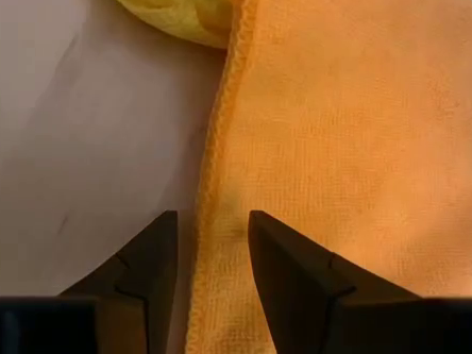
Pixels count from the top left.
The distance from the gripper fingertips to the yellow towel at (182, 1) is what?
7.0 cm
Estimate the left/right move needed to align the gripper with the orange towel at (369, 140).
6.0 cm right
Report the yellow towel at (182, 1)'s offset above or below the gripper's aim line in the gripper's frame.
6.5 cm up
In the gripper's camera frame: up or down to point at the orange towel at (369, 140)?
up
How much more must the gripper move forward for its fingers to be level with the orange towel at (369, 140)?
3.2 cm
